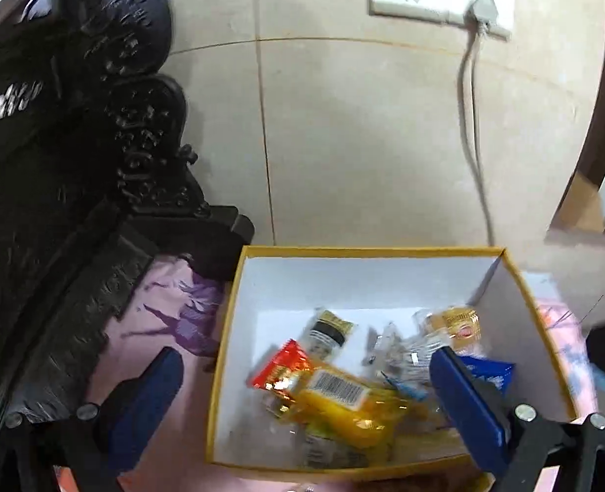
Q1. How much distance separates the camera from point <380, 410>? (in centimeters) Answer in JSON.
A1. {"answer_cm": 22}

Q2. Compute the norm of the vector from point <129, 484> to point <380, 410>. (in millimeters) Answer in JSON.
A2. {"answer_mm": 289}

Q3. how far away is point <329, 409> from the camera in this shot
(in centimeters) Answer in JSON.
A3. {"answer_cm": 23}

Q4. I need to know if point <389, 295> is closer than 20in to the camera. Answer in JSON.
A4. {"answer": true}

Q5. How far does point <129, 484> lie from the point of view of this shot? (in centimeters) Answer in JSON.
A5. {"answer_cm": 22}

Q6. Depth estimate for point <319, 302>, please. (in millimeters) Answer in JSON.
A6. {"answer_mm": 392}

